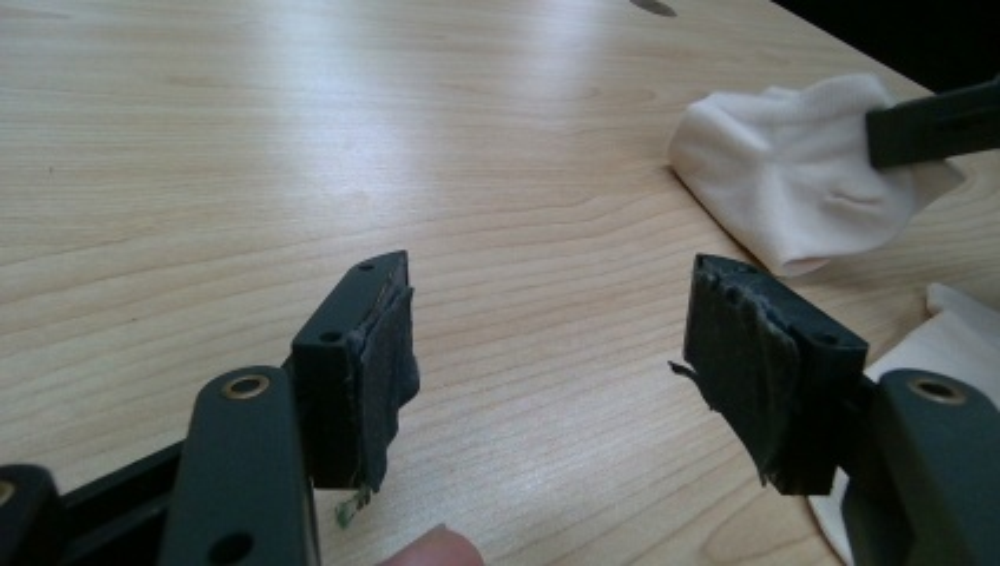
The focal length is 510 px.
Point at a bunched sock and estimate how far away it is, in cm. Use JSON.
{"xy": [795, 166], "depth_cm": 21.1}
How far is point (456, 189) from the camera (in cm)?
19.5
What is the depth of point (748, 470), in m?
0.138
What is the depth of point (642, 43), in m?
0.383
